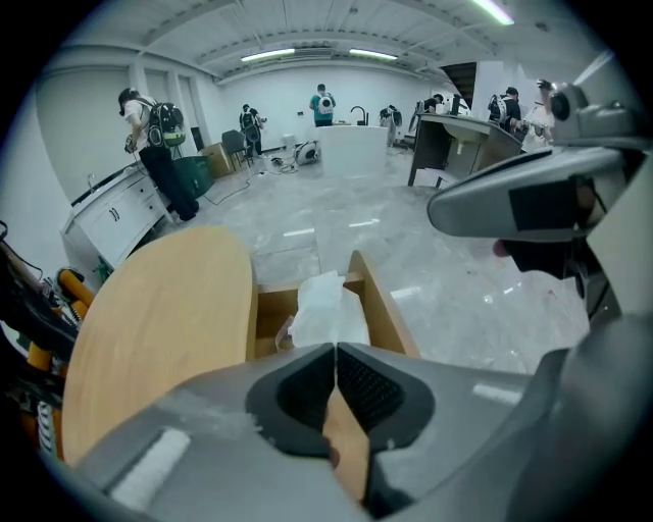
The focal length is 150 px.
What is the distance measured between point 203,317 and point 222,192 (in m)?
2.18

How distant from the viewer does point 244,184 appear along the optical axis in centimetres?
170.5

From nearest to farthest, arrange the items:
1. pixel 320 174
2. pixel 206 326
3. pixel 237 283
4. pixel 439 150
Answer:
pixel 206 326 < pixel 237 283 < pixel 439 150 < pixel 320 174

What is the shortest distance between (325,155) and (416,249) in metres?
1.33

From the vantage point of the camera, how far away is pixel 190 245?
0.658 ft

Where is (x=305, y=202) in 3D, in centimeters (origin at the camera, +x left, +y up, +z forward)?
(19.9, 52.9, 118.5)

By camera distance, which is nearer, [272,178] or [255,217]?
[255,217]

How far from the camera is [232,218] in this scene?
112.3cm

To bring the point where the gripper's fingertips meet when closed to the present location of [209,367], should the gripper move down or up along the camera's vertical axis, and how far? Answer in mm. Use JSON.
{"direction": "down", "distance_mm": 30}

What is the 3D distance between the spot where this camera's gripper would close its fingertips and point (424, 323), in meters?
0.55

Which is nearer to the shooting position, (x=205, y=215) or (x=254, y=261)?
(x=254, y=261)

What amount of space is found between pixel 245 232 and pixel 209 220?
56.7 centimetres

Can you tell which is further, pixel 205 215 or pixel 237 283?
pixel 205 215

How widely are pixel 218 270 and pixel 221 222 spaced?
4.133 feet

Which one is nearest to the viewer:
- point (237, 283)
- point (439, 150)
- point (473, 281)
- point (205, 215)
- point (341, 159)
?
point (237, 283)

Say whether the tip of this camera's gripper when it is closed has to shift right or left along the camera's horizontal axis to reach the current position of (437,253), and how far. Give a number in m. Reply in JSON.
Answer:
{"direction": "right", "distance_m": 0.564}

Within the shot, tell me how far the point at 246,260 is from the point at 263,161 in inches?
133.22

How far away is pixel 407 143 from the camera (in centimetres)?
335.2

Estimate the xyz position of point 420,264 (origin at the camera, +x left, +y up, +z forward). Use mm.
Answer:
(-441, 16, 692)

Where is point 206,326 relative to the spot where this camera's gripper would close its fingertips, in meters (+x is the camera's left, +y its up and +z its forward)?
(0.126, -0.003, 0.010)

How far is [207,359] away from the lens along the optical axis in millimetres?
100

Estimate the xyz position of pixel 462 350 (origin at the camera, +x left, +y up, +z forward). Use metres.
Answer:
(-0.477, -0.298, 0.416)

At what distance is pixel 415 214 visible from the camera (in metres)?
1.00

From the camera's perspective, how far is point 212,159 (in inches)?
77.65

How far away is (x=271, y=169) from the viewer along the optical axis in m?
2.01

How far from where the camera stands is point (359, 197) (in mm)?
1205

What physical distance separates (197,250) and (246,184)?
2.02 metres
